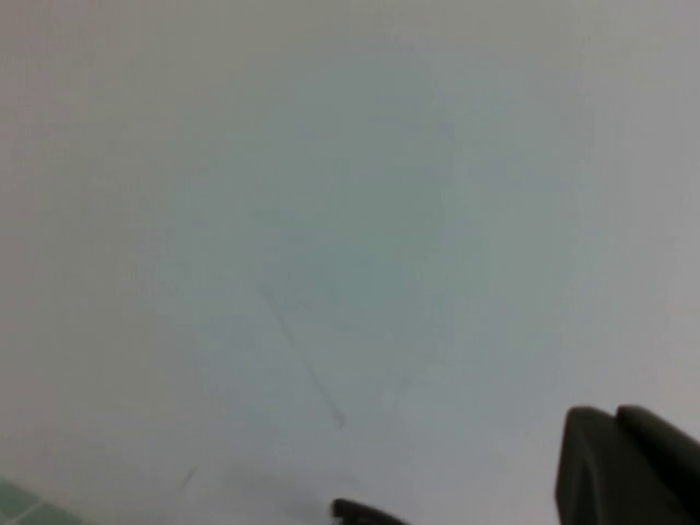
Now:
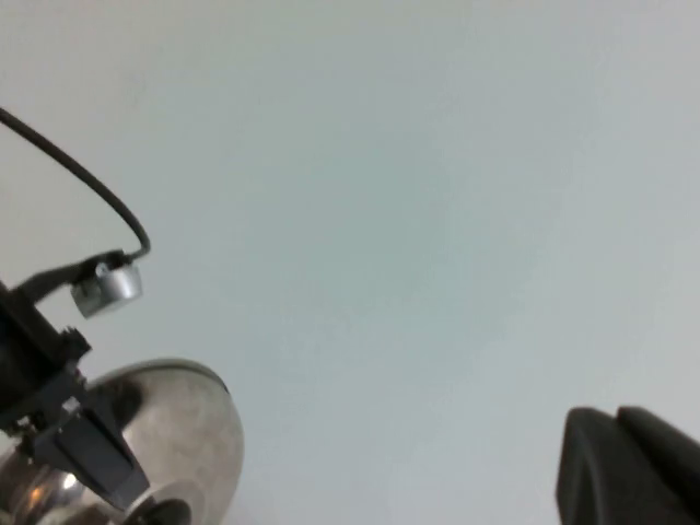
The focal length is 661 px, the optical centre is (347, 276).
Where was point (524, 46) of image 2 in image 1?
out of view
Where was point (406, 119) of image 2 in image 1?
out of view
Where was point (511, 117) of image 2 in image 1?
out of view
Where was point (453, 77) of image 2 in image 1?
out of view
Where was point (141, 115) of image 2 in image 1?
out of view
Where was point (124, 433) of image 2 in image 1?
out of view
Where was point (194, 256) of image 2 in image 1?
out of view
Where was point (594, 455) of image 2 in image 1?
on the gripper
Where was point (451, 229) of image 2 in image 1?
out of view
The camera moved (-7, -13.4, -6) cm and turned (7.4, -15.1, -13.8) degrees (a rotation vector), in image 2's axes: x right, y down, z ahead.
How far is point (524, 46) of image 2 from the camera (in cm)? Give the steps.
In image 1: out of view, so can't triangulate
Estimated depth: about 55.5 cm
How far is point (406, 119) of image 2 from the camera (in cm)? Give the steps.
In image 1: out of view, so can't triangulate
Estimated depth: about 59.6 cm
